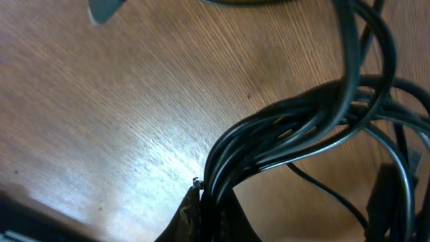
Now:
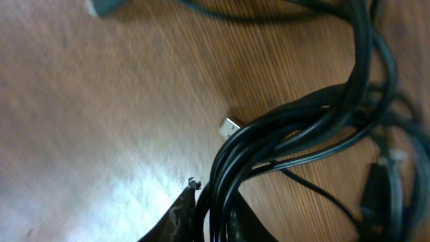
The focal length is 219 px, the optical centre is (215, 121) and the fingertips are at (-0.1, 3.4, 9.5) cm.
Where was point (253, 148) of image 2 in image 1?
[244, 149]
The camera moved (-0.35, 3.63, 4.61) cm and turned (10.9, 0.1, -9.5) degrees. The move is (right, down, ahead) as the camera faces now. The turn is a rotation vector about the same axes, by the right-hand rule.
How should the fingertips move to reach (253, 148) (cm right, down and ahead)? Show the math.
Same point in image 1: (244, 149)
Lens distortion: small
Corrected for the turn = (244, 149) rotated by (-10.9, -0.1, 9.5) degrees = (236, 197)
Parallax in y = 197 - 148 = 49 px
Pixels from centre = 197 - 121 = 76 px
Depth = (focal length * move down - pixels from centre * move ahead) / parallax = (219 * 3.63 - 76 * 4.61) / 49 = (794.97 - 350.36) / 49 = 444.61 / 49 = 9.1 cm
Right of the camera = (x - centre x) * depth / focal length = (253 - 215) * 9.1 / 219 = 1.6 cm
Down from the camera = (y - centre y) * depth / focal length = (148 - 121) * 9.1 / 219 = 1.1 cm
From the fingertips = (right, down, depth) - fingertips = (1.6, 1.1, 9.1) - (-0.1, 3.4, 9.5) = (1.7, -2.3, -0.4) cm
Would closing now pinch that exact spot? no
